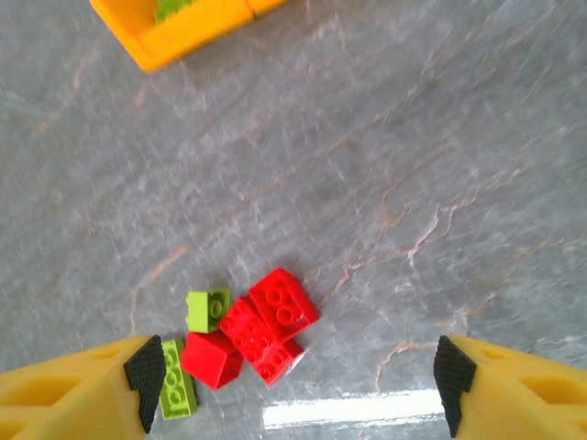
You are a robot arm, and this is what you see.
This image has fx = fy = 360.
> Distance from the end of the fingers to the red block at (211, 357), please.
207 mm
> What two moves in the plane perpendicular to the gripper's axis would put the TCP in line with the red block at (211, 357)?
left by 67 mm / down by 146 mm
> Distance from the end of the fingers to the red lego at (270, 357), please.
191 mm
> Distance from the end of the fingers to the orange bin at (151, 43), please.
315 mm
